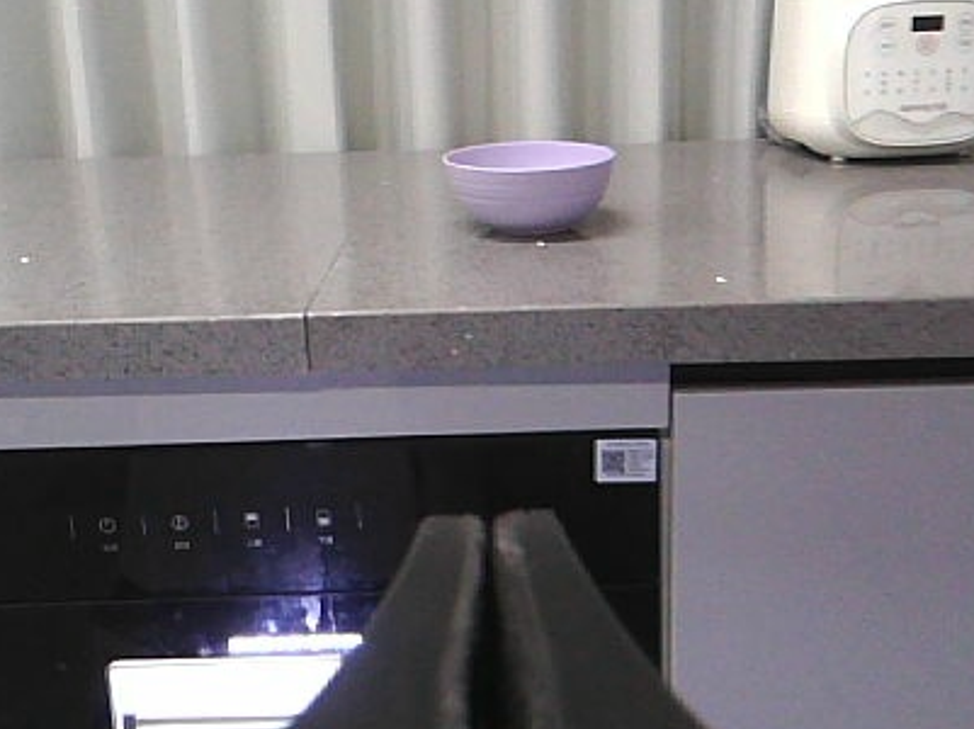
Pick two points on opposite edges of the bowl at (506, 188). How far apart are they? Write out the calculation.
Physical size ~ 11.5 cm
Edge pixels: (452, 188), (606, 188)
Size in the image = 606 - 452 = 154 px
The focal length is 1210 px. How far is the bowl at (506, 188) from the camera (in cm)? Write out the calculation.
Depth = focal length * physical size / size in the image = 1210 * 11.5 / 154 = 90.4 cm
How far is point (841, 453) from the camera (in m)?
0.779
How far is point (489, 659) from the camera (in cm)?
10.3
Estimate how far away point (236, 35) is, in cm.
136.5
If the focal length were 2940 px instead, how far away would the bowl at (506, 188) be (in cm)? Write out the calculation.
Depth = focal length * physical size / size in the image = 2940 * 11.5 / 154 = 219.5 cm
